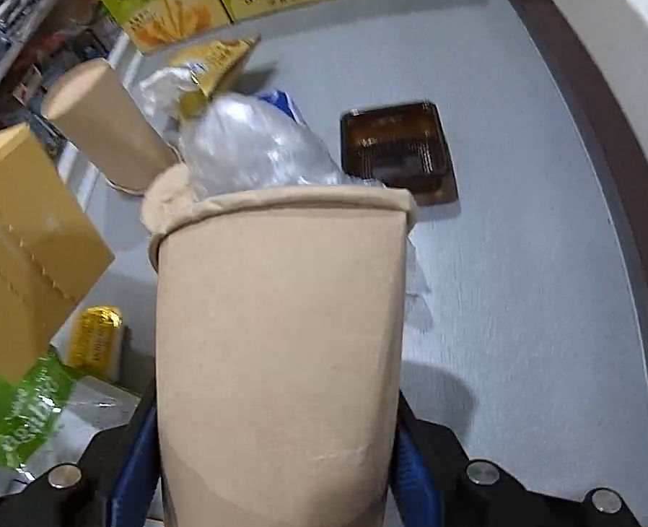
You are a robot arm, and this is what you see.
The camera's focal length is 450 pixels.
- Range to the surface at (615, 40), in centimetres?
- 12.4 centimetres.
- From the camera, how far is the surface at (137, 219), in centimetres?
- 28.5 centimetres.
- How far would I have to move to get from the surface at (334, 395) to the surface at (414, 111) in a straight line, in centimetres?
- 19.4 centimetres.
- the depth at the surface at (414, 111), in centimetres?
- 23.5 centimetres.
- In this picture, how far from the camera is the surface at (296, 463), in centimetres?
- 7.8 centimetres.
